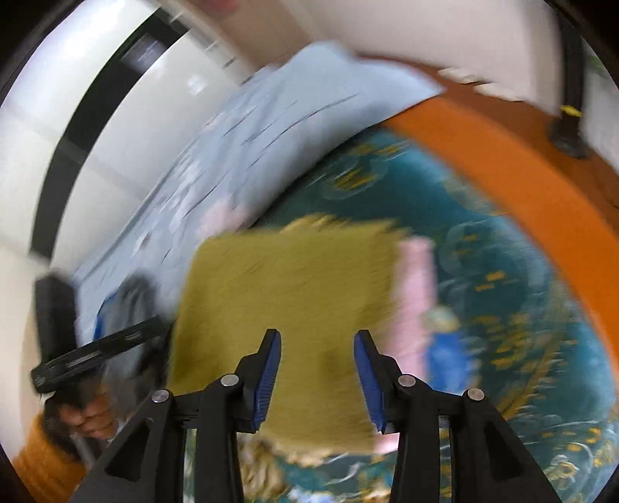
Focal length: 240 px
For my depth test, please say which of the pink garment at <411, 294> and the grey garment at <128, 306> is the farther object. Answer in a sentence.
Comparing how far the pink garment at <411, 294> and the grey garment at <128, 306> are from the camera, the farther is the grey garment.
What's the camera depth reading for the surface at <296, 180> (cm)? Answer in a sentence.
The surface at <296, 180> sits 38.1cm from the camera.
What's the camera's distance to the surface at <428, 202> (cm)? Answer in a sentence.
The surface at <428, 202> has a depth from the camera of 26.1cm.
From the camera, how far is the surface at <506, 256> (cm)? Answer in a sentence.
The estimated depth of the surface at <506, 256> from the camera is 19.2cm.
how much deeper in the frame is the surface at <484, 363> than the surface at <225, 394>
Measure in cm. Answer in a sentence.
The camera's distance to the surface at <484, 363> is greater than its distance to the surface at <225, 394> by 10.3cm.
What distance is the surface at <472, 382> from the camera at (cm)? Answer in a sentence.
The surface at <472, 382> is at a depth of 17.2cm.
